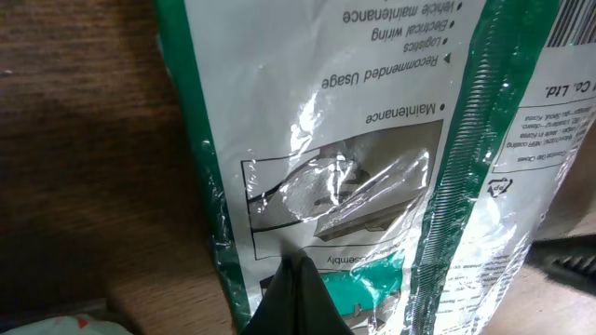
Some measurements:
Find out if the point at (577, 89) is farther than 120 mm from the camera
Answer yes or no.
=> no
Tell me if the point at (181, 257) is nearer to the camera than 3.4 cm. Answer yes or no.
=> no
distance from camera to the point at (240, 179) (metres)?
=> Approximately 0.070 m.
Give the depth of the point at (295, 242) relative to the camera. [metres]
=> It's 0.082 m away.
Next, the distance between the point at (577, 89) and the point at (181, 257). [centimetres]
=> Around 11.6 cm, point to point.
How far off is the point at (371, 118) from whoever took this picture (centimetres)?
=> Depth: 6.8 cm.
